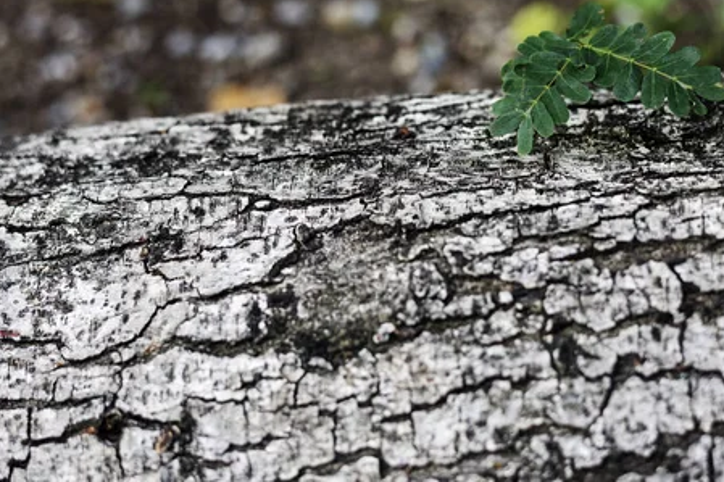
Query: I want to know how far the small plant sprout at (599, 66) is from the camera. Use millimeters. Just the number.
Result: 309
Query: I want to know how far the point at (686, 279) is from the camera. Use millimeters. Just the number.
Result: 287
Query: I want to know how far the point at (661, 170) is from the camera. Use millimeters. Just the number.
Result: 302
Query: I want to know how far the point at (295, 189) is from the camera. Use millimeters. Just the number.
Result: 311
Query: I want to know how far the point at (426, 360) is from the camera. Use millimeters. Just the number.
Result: 285
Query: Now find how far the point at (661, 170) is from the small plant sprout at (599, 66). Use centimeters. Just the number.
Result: 3.1
